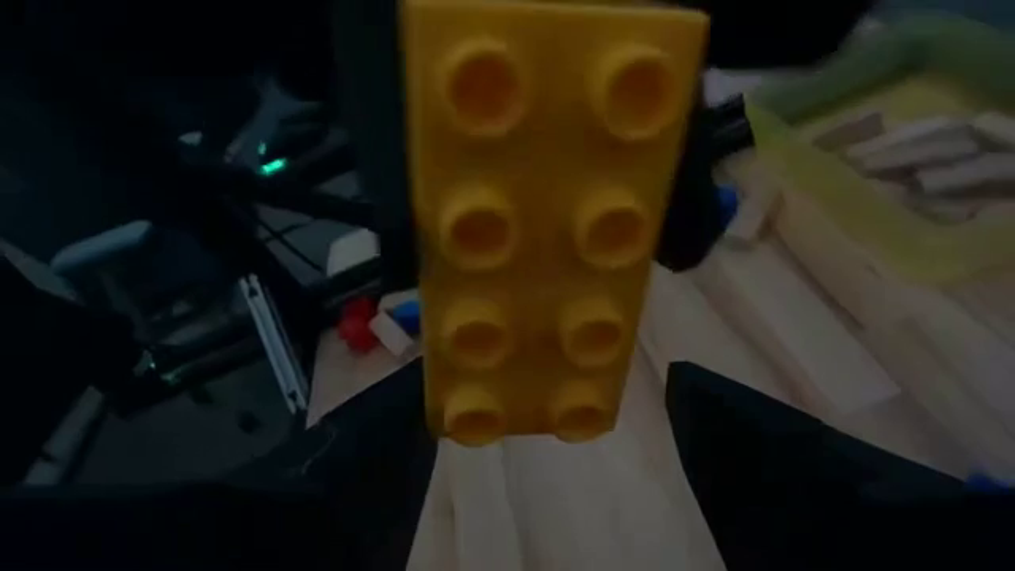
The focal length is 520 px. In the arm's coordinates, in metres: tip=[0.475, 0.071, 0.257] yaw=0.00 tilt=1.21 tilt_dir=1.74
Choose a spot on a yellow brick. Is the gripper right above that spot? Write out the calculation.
Yellow brick: pixel (546, 222)
Spot straight below the gripper: (562, 375)
Offset right in the picture ≈ 0.014 m (measured parallel to the ground, though from here the point appears left of the landing spot)
Offset up in the picture ≈ -0.012 m (measured parallel to the ground, though from here the point appears above the landing spot)
Picture right, in the arm's axes = (cos(yaw), sin(yaw)) = (cos(0.00), sin(0.00)) = (1.000, 0.000)
Picture up, in the arm's axes = (-sin(yaw), cos(yaw)) = (0.000, 1.000)
Move = offset right × picture right + offset up × picture up = 0.014 × (1.000, 0.000) + (-0.012) × (0.000, 1.000) = (0.014, -0.012) m
New position = tip + move = (0.475, 0.071) + (0.014, -0.012) = (0.489, 0.059) m
Length of the move = √(0.014² + (-0.012)²) = 0.018 m
Lined up (within 0.02 m)? 0.018 < 0.02, so yes
